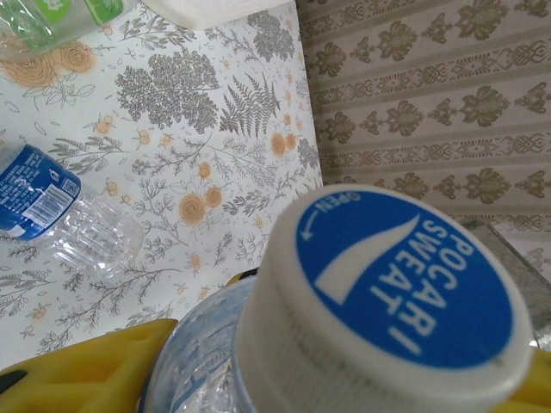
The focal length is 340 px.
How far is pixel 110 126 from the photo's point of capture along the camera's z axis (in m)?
0.345

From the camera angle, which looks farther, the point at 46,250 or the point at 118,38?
the point at 118,38

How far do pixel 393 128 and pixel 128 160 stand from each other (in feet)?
1.658

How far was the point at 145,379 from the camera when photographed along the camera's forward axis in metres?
0.073

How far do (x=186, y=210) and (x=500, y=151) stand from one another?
533 millimetres

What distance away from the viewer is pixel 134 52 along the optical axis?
1.201ft

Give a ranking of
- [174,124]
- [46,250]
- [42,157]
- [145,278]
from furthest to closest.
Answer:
[174,124], [145,278], [46,250], [42,157]

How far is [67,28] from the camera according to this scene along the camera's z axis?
0.265m

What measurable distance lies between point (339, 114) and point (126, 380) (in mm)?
714

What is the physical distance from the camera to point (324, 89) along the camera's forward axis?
0.723 meters

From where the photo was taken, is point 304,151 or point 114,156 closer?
point 114,156

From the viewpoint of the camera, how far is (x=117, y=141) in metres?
0.351

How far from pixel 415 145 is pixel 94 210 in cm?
56.7

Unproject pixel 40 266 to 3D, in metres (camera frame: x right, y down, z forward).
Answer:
(-0.211, 0.053, 0.294)

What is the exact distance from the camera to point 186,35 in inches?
16.64

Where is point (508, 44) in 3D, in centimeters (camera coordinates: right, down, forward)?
(36.4, -25.7, 52.5)

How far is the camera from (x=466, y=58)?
562 millimetres
